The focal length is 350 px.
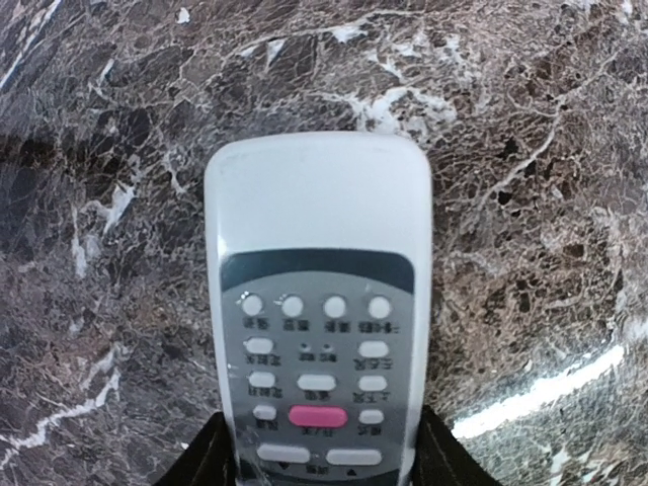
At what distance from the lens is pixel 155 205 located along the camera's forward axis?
10.6cm

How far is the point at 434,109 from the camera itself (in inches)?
3.53

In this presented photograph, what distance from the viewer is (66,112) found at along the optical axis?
0.369ft

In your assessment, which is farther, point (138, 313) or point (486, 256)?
point (138, 313)

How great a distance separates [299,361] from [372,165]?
0.048 meters

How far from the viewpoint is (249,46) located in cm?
9.8

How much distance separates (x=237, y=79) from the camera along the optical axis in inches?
3.89

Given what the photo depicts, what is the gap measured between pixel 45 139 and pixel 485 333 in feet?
0.605

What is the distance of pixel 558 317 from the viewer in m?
0.086

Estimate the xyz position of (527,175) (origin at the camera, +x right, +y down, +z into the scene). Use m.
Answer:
(0.061, -0.020, 0.086)

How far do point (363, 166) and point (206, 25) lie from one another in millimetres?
80

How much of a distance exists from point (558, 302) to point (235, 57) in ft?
0.414

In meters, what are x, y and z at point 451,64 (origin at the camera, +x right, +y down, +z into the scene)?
(0.040, -0.053, 0.088)

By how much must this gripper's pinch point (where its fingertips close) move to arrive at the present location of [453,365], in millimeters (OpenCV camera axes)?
(38, -18, 0)

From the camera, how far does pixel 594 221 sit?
83mm

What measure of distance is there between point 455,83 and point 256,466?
123mm

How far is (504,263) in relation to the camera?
0.089m

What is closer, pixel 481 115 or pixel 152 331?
pixel 481 115

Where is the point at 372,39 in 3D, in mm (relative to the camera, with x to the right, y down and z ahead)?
(17, -61, 91)

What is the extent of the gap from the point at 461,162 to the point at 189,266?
0.087 metres

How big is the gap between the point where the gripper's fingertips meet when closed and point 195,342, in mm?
49

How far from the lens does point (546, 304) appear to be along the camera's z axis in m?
0.087

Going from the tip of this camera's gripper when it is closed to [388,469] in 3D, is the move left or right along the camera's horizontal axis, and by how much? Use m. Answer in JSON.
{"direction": "right", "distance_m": 0.017}

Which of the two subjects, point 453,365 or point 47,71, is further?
point 47,71

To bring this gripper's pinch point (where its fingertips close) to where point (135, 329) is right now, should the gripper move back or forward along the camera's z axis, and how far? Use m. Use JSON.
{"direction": "forward", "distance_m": 0.018}
